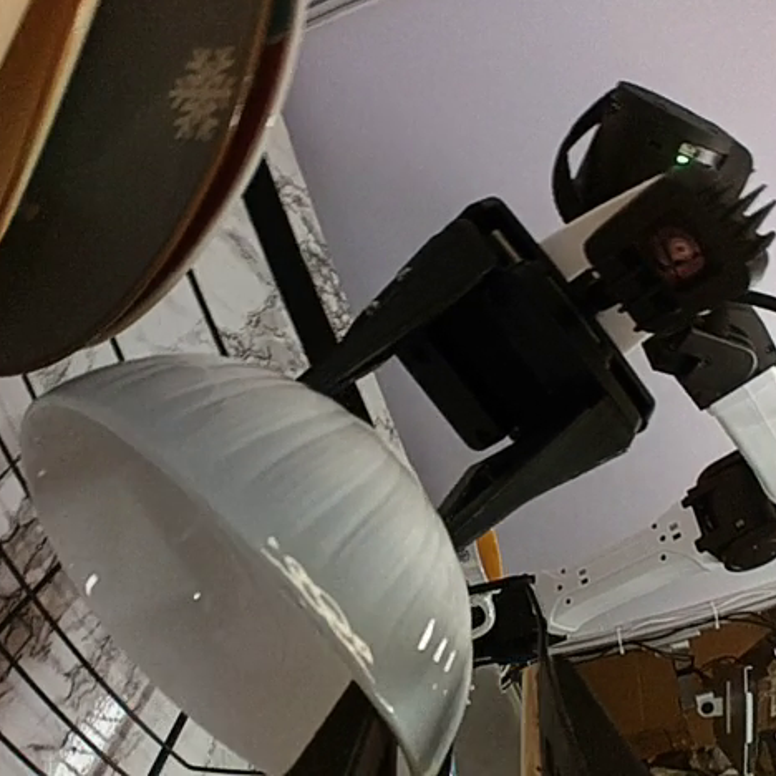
The lateral and vertical move bringing the gripper in line with the plate at pixel (38,70) is 80 millimeters left and 112 millimeters up.
The approach-axis offset between the TCP and the rack at pixel (42,619) is 63 millimeters.
Looking down the gripper's axis, the fingertips are behind the plate at pixel (38,70) by 26 millimeters.
The lateral offset of the bowl at pixel (247,539) from the gripper fingertips is 29 millimeters left.
With respect to the fingers, the rack at pixel (42,619) is located on the left.
